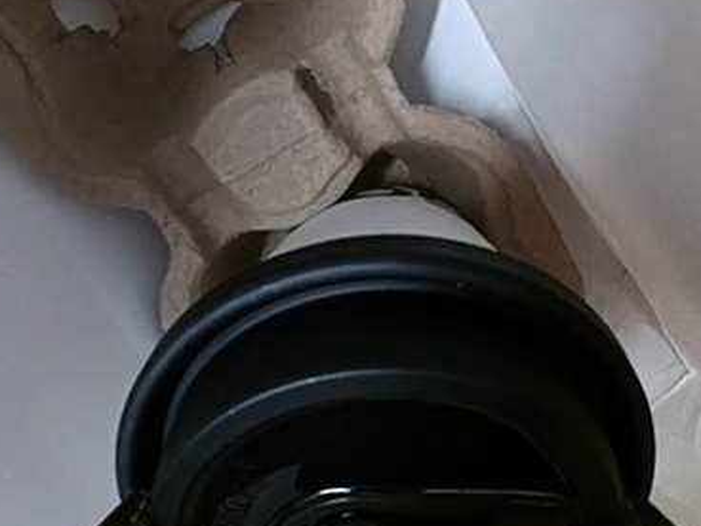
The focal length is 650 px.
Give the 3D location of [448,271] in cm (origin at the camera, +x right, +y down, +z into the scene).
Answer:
(1.2, 0.1, 8.1)

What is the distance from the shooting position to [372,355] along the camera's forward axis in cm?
7.3

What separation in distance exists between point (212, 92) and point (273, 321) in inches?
4.41

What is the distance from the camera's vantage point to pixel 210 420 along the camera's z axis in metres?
0.07

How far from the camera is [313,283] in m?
0.08

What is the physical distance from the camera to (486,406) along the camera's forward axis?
0.237 ft

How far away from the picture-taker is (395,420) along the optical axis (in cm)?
7.4

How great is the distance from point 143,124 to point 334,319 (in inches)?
4.74

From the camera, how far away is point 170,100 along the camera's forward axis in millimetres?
176

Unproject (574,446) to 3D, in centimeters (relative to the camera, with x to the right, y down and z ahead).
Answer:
(2.7, 2.3, 7.5)

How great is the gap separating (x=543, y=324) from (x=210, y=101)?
0.414 ft

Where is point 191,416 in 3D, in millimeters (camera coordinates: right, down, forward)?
(-20, 20, 79)

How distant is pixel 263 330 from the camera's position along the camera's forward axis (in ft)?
0.27

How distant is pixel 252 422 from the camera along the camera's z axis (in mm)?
72

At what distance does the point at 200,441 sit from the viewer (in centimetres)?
7.4
